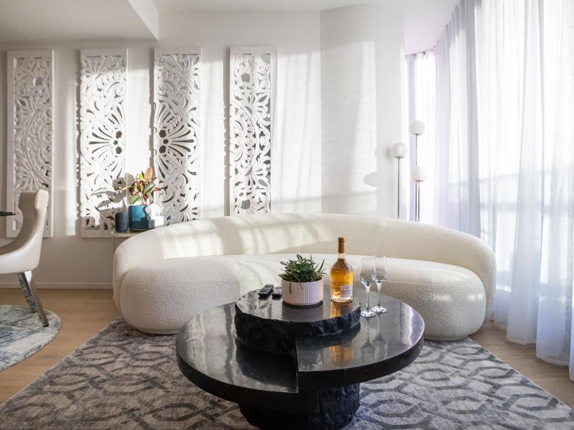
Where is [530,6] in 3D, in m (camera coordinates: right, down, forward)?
(1.57, -1.35, 2.42)

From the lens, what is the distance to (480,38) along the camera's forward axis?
10.3ft

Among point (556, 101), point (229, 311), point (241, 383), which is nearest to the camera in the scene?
point (241, 383)

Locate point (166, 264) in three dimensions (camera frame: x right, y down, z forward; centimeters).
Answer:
(-81, 33, 254)

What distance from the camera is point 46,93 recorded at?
3857 mm

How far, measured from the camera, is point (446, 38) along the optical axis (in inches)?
161

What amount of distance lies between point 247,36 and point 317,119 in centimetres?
111

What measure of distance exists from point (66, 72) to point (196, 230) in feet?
7.40

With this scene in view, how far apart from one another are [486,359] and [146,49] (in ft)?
13.1

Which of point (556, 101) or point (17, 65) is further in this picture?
point (17, 65)

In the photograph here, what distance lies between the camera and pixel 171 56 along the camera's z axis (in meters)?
3.82

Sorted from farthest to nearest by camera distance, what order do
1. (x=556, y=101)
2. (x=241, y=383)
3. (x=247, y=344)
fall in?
(x=556, y=101), (x=247, y=344), (x=241, y=383)

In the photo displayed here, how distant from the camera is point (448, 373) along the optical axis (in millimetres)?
1916

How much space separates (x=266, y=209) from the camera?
12.4 ft

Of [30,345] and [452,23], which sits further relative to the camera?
[452,23]

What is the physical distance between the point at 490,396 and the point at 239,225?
2.27 meters

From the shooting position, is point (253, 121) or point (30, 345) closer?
point (30, 345)

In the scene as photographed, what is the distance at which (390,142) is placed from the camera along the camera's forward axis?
3.76 metres

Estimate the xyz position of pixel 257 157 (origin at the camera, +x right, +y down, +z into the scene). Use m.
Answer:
(-0.30, -0.58, 3.78)

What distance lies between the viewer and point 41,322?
2.77 metres

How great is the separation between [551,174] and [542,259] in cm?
52

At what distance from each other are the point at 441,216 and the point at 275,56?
8.15 feet

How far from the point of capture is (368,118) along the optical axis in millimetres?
3706
